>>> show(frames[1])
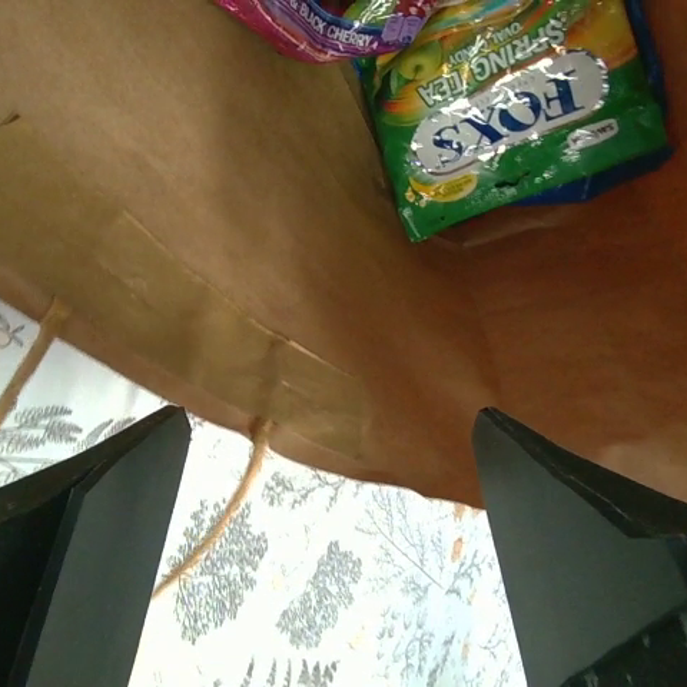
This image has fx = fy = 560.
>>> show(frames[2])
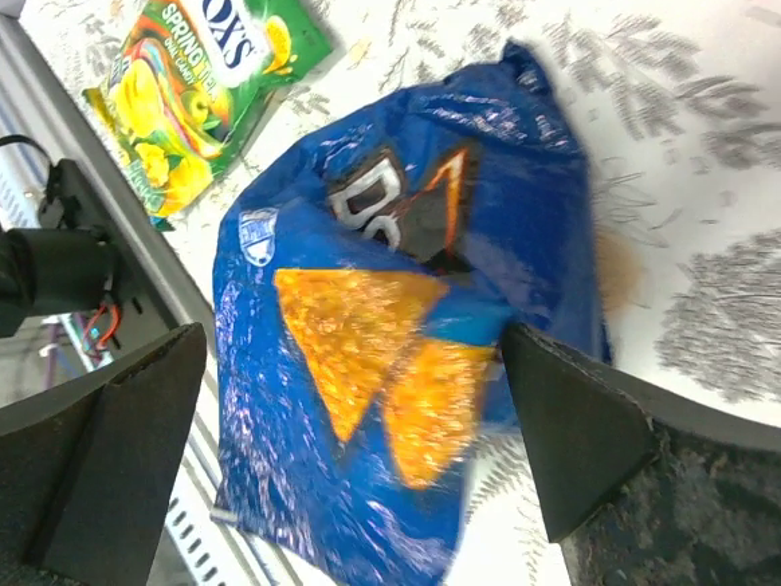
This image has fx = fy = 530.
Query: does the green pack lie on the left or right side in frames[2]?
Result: left
